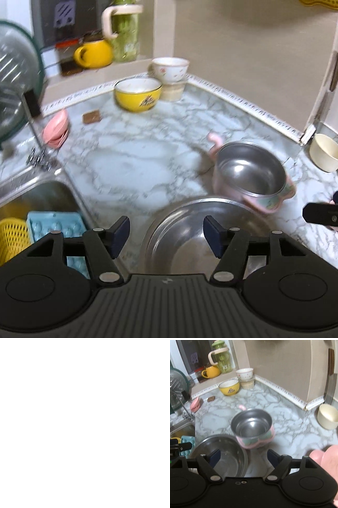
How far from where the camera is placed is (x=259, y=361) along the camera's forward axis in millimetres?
471

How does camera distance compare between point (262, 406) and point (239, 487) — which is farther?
point (262, 406)

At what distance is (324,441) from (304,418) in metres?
0.123

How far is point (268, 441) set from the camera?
0.252m

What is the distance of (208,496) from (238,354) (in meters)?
0.704

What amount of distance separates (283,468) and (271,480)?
2.0 cm

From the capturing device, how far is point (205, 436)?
373 millimetres

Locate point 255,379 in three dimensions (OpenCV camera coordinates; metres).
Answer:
(0.013, -0.294, 0.588)

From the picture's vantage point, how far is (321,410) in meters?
0.336

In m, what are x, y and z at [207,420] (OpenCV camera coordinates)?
(-0.232, -0.021, 0.446)

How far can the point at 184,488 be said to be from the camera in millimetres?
35

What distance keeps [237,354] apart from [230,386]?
0.843 ft

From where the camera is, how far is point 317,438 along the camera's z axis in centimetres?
30.0

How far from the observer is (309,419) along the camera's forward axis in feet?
1.205

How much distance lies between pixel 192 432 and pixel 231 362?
1.864ft

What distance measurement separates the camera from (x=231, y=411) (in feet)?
1.519

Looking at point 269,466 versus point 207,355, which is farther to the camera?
point 207,355

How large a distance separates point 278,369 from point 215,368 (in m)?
0.410

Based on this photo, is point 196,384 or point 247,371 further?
point 196,384

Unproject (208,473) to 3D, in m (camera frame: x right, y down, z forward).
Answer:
(-0.032, 0.035, 0.057)

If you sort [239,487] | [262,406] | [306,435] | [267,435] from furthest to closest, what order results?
[262,406] → [306,435] → [267,435] → [239,487]

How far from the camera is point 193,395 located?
0.548 metres

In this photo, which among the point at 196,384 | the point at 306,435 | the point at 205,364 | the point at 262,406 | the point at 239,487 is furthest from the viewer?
the point at 196,384
